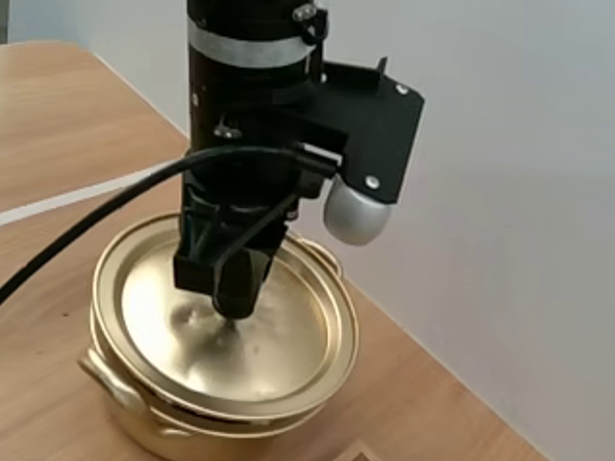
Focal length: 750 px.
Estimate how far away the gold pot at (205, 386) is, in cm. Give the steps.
Actual span ≈ 16.2 cm
Edges: (92, 323), (350, 370)
Apparent span = √((350 − 92)² + (370 − 323)²) = 262 px
Depth = focal length × actual span ÷ apparent span = 750 × 16.2 ÷ 262 = 46.4 cm
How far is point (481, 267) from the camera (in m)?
0.591
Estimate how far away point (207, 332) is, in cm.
46.4
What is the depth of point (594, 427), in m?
0.579
